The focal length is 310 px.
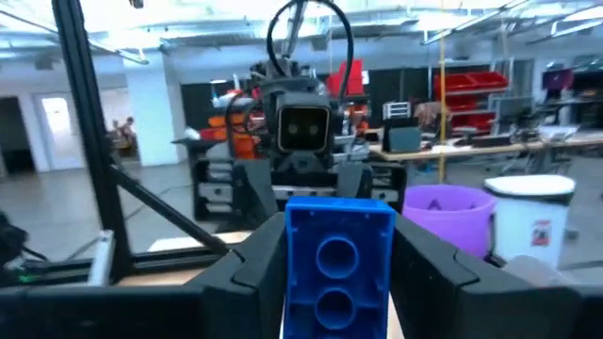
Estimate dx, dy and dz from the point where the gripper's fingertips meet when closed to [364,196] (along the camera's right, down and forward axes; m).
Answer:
(0.039, 0.003, 0.143)

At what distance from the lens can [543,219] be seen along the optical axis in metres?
1.796

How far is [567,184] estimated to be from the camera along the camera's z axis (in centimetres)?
180.4

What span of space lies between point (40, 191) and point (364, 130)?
4652 mm

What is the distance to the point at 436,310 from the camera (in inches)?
2.58

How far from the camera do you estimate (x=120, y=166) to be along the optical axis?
59.5 centimetres

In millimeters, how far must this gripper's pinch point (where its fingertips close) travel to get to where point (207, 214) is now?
181

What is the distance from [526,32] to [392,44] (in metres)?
2.103

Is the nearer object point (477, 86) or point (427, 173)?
point (427, 173)

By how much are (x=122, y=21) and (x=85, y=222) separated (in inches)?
101.13

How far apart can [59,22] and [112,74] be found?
4664mm

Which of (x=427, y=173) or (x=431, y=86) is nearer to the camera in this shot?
(x=427, y=173)

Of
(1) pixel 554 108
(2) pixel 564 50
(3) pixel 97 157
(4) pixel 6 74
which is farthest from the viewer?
(2) pixel 564 50

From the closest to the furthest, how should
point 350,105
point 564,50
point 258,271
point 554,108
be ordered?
point 258,271
point 350,105
point 554,108
point 564,50

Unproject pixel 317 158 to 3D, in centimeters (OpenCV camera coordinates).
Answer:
(1.2, -1.1, 28.2)

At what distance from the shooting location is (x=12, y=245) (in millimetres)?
621

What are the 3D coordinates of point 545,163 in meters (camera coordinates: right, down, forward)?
(2.231, -0.066, 2.788)

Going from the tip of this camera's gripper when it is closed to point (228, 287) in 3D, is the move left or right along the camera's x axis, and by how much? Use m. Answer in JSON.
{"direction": "left", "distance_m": 0.024}

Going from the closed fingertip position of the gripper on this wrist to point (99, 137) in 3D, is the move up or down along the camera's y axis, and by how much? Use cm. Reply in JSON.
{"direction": "up", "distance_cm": 8.2}

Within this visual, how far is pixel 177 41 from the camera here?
435.9 cm

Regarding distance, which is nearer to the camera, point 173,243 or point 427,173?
point 173,243

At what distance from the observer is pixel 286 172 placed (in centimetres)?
27.4

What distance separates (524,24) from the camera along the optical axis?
15.453 ft

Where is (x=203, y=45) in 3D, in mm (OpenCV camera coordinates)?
(-1466, -1837, 4461)

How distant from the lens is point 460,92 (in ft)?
13.797

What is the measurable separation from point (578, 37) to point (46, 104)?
816.9 cm

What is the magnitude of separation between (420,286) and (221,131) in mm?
2692
